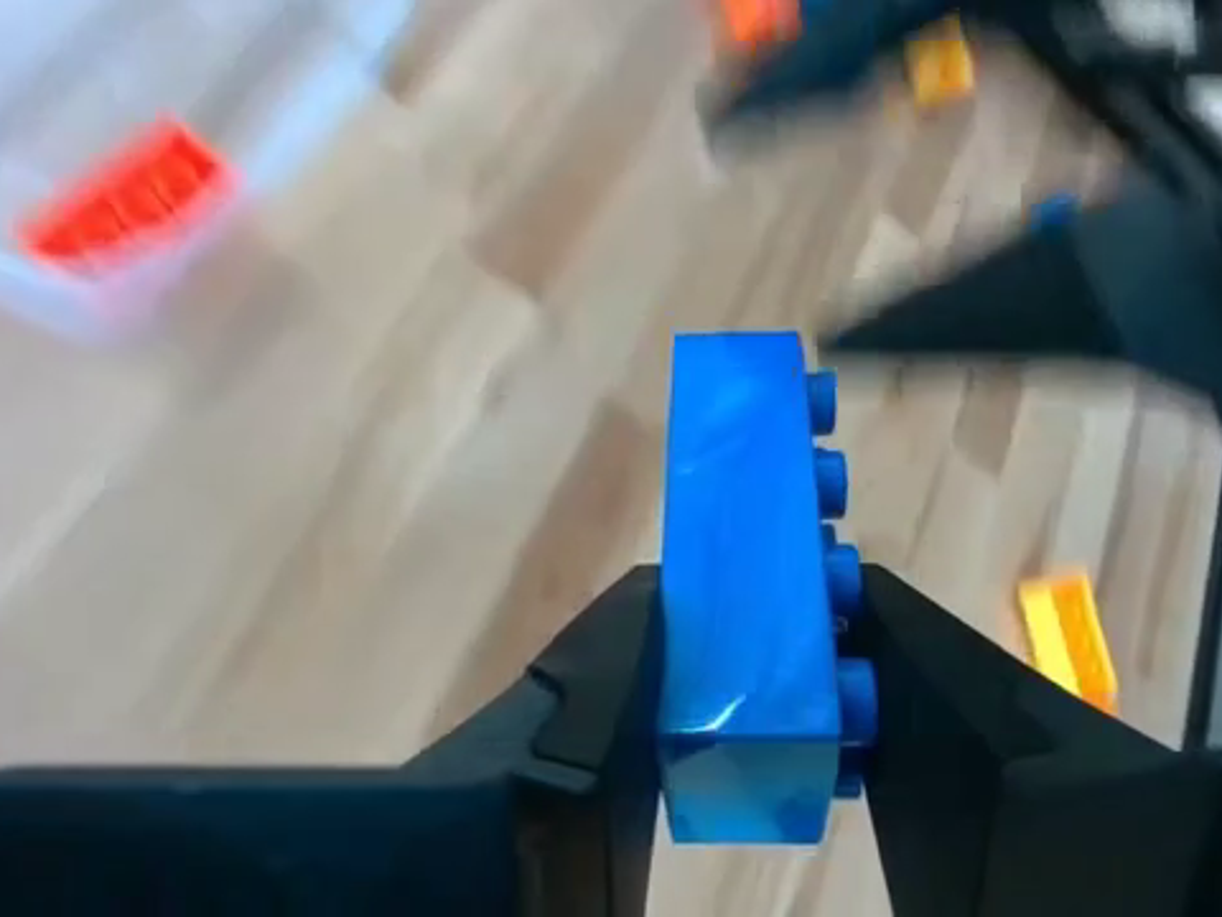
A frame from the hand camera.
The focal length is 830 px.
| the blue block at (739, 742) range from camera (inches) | 3 |
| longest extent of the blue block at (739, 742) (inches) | 3 |
